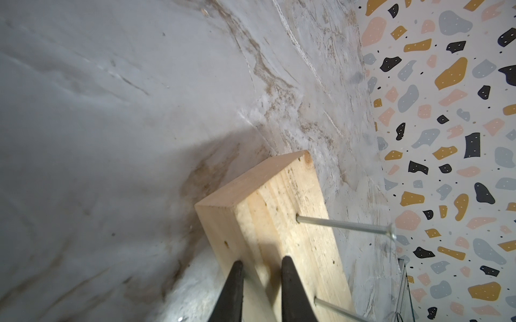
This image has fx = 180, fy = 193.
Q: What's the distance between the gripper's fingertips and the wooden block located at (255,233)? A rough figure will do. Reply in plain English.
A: The separation between the fingertips and the wooden block located at (255,233) measures 1 in.
